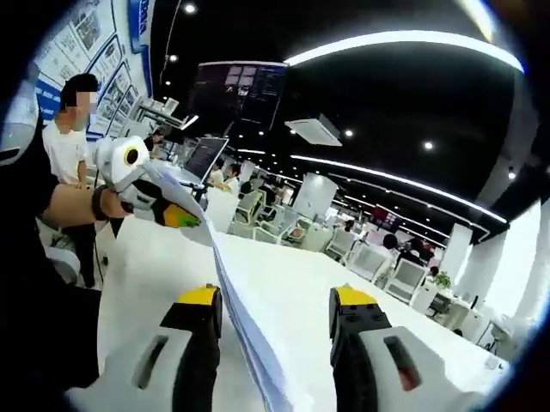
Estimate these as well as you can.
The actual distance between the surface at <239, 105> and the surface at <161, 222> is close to 785 millimeters.
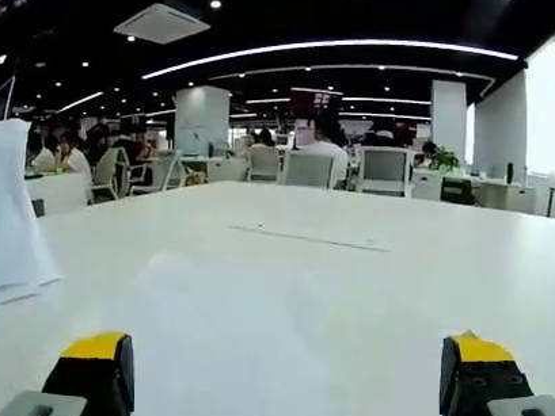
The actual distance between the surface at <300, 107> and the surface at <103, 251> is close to 2938 millimeters.
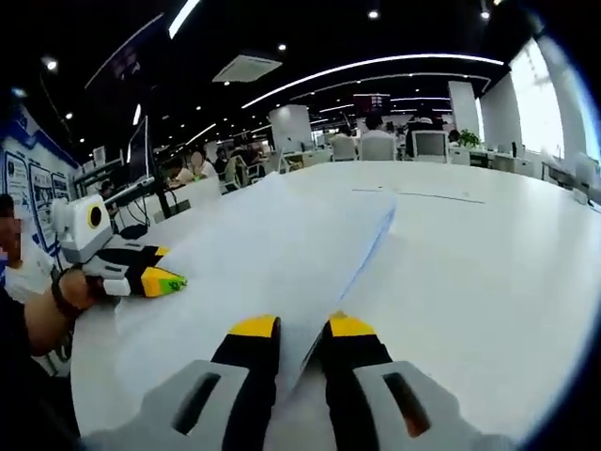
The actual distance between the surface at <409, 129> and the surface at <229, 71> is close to 2913 millimeters.
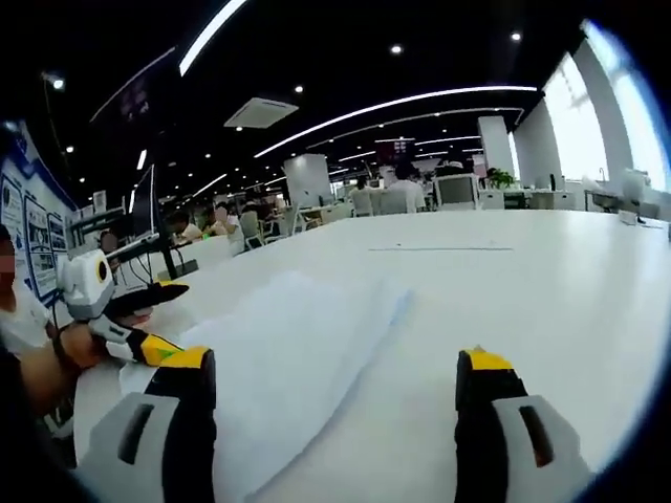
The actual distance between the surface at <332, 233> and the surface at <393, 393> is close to 677 millimeters.
